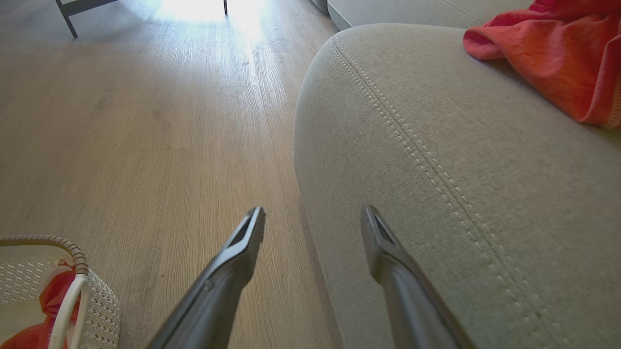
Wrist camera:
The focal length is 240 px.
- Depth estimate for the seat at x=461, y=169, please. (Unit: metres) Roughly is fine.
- 0.14m.
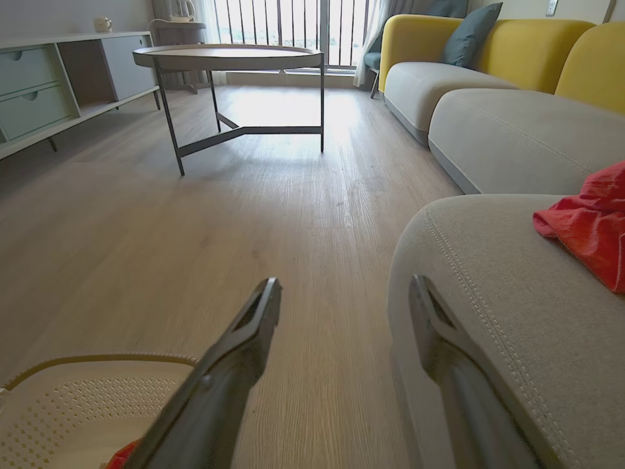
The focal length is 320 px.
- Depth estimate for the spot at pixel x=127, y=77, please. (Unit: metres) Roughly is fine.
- 1.95m.
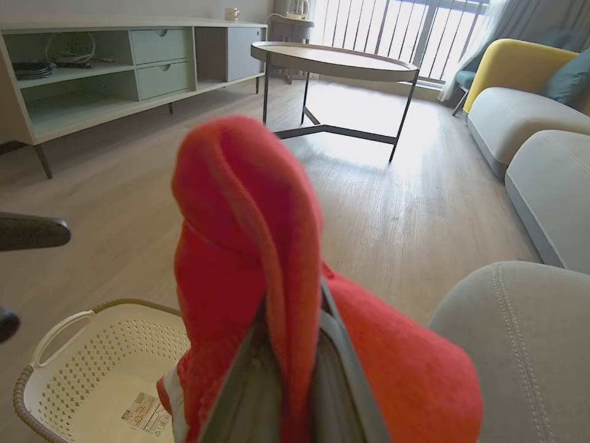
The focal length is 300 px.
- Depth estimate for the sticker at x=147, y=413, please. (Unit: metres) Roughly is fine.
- 0.52m.
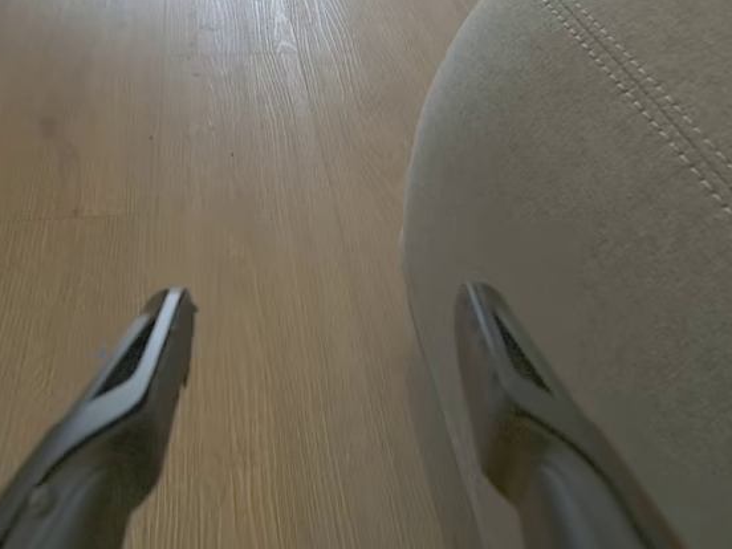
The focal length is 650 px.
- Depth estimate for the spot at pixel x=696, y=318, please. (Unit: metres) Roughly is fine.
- 0.19m.
